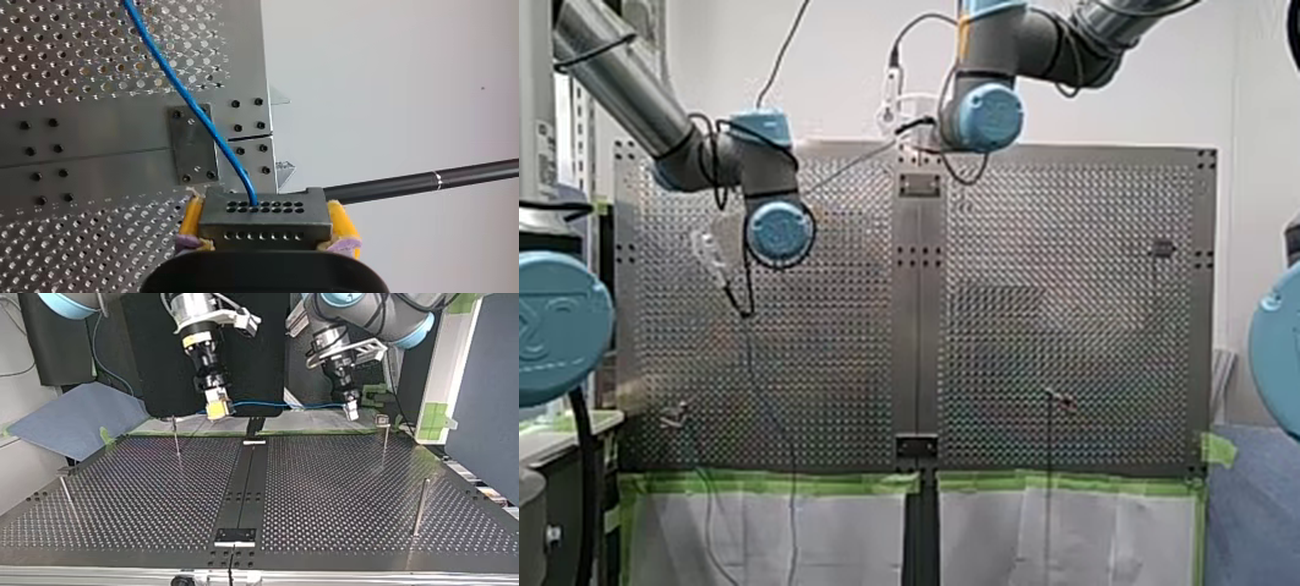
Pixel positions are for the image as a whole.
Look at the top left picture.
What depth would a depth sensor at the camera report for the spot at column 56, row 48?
0.413m
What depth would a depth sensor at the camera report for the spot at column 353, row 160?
1.201m
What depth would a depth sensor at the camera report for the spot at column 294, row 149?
1.145m
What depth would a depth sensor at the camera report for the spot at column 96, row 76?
0.426m
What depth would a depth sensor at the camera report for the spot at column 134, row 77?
0.433m
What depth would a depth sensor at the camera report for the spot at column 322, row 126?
1.160m
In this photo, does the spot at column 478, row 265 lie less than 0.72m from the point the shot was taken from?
no
